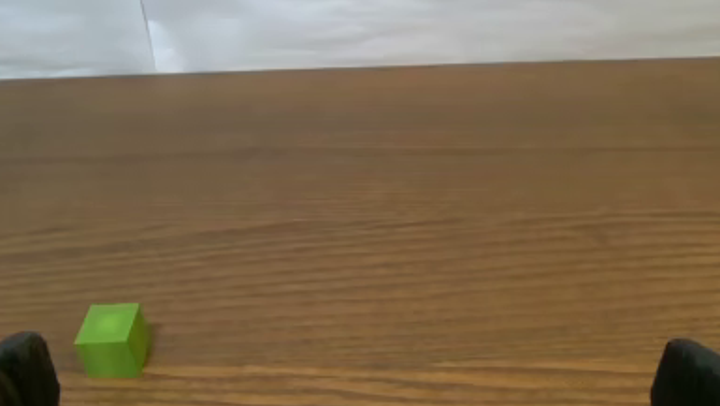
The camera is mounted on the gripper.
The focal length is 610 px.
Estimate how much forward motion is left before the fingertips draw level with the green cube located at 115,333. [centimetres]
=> 16.0
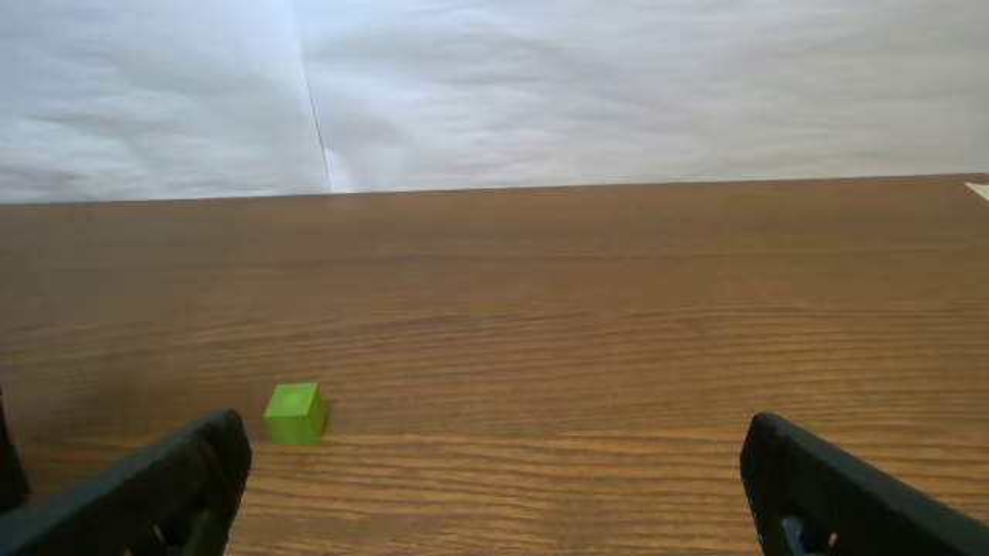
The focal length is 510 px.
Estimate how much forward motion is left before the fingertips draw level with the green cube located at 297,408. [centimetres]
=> 16.0
